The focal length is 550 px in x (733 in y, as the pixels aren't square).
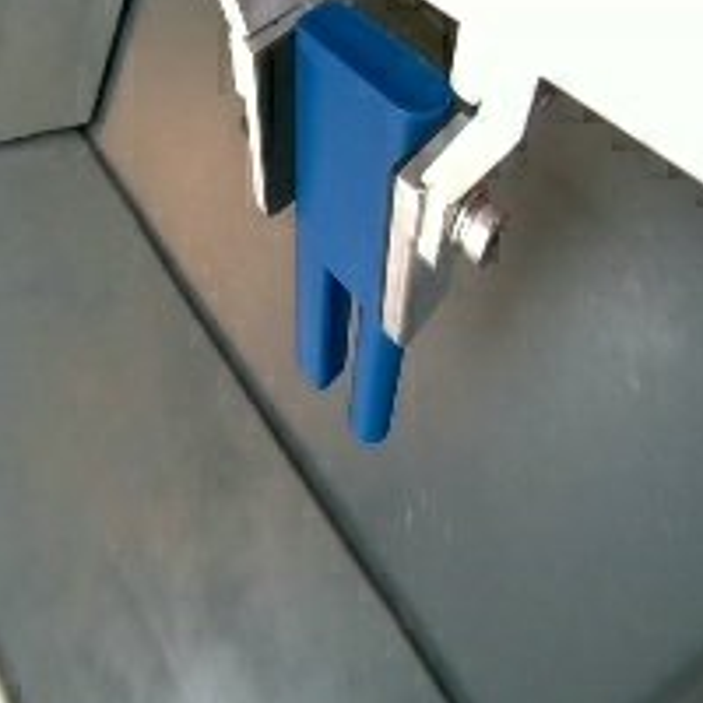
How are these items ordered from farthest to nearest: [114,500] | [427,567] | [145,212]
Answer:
[145,212], [114,500], [427,567]

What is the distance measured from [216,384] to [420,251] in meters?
0.300

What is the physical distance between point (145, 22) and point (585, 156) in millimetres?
337

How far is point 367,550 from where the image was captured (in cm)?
35.8

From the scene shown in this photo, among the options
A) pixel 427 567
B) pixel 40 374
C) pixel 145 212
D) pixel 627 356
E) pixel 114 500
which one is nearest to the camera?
pixel 627 356

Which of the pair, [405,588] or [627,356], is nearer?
[627,356]

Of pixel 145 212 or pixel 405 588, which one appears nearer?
pixel 405 588

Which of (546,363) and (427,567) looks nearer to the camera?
(546,363)

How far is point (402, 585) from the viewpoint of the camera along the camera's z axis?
347 mm

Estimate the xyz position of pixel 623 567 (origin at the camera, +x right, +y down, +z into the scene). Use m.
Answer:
(0.135, 0.080, 0.278)

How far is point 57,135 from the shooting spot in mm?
470

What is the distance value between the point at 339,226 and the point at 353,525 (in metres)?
0.244

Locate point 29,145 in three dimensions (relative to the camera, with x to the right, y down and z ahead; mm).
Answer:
(-285, -137, 466)

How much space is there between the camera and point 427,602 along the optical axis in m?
0.339

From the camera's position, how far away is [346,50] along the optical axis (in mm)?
120

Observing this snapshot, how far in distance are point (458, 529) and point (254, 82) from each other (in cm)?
24.7

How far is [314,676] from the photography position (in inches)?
12.93

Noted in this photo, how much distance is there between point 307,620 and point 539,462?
6.14 inches

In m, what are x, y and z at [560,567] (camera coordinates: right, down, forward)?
(0.110, 0.085, 0.294)

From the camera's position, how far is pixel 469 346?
1.015 ft

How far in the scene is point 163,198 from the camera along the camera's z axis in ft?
1.405

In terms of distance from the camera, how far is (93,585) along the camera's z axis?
344 millimetres

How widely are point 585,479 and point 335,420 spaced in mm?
151
